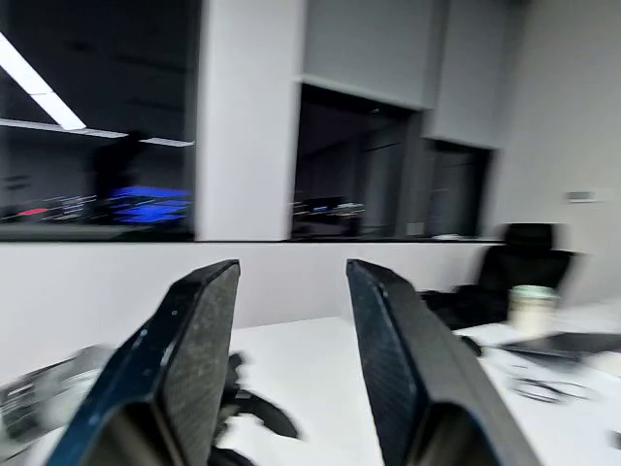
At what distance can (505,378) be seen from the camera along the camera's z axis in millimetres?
659

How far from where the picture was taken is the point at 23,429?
0.844ft

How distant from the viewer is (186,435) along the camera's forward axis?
6.2cm

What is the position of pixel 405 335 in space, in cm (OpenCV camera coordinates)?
(2.1, 1.8, 6.2)

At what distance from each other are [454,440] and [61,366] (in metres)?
0.360

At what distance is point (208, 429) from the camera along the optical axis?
0.073 m

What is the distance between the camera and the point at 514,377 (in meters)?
0.664

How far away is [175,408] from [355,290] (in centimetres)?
5.6

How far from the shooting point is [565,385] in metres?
0.629

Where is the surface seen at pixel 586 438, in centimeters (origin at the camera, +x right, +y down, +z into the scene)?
(46.7, 31.2, 47.7)

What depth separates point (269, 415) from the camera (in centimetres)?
31.6

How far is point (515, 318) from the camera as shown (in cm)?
97.1

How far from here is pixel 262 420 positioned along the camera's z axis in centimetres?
31.6

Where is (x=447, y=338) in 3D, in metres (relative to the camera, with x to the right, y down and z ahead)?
(0.030, 0.019, 0.062)
